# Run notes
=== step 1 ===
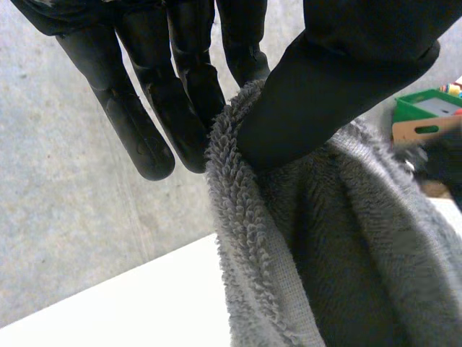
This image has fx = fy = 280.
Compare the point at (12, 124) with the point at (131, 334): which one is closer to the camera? The point at (131, 334)
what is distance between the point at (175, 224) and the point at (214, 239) 117 millimetres
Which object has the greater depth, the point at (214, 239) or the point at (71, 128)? The point at (214, 239)
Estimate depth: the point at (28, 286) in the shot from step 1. 600 millimetres
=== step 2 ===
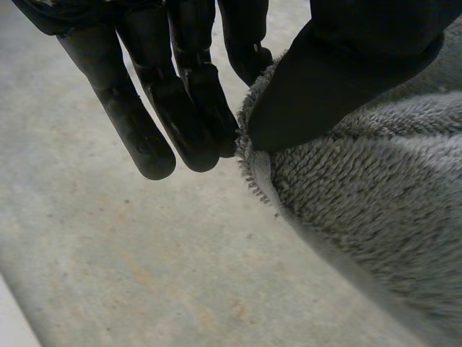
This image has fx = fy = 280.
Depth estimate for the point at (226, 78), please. 713 millimetres
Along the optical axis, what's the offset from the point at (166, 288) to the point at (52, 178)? 116 millimetres
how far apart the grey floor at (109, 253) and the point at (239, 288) 284 millimetres
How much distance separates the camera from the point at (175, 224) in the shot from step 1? 776 millimetres
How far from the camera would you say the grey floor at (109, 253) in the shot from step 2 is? 599 millimetres
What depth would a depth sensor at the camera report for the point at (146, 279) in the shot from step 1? 642 millimetres
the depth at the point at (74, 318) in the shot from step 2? 558 millimetres
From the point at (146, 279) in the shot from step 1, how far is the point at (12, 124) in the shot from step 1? 432 millimetres
